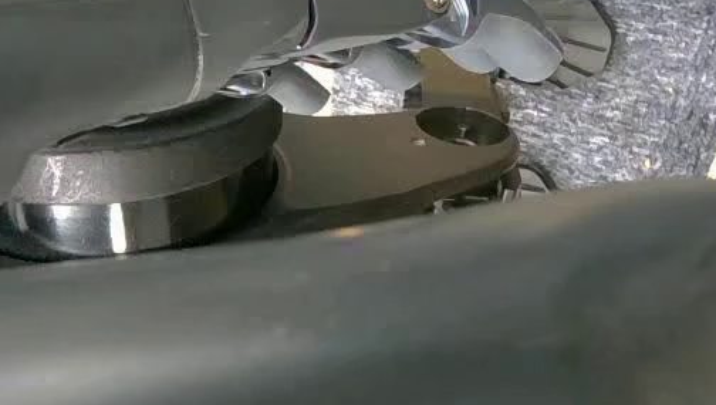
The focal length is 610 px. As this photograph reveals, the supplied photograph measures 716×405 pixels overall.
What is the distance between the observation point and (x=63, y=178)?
0.516 feet

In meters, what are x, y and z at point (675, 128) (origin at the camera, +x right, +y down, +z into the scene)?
(0.306, -0.071, 0.580)

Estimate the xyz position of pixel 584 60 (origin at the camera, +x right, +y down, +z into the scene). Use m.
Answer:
(0.222, -0.139, 0.593)

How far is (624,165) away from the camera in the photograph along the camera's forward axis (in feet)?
2.034

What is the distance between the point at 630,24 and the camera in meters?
0.568

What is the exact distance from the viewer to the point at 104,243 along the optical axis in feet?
0.575

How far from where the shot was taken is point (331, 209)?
0.217m

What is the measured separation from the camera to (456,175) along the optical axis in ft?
0.830

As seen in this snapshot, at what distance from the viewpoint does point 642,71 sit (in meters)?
0.578

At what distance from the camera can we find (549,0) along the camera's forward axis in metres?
0.590

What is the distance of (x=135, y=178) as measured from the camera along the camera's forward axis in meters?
0.162

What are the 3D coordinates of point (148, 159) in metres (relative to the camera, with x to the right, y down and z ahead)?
(-0.054, -0.011, 0.161)
